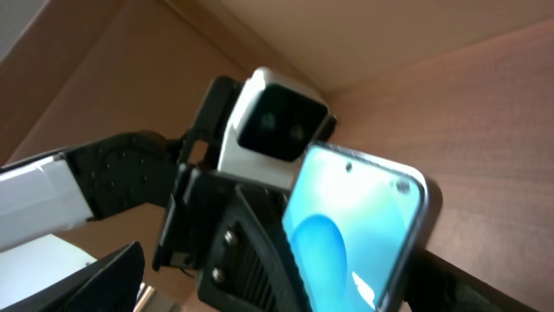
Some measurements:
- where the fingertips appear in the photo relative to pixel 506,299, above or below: Above.
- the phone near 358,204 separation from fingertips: 3.4 cm.
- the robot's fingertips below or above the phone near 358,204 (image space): Below.
